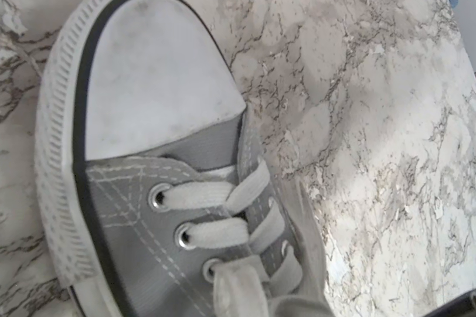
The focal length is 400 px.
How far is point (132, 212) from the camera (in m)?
0.126
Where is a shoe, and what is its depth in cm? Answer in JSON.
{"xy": [162, 205], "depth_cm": 12.9}
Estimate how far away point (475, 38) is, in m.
0.616
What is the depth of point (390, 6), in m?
0.408
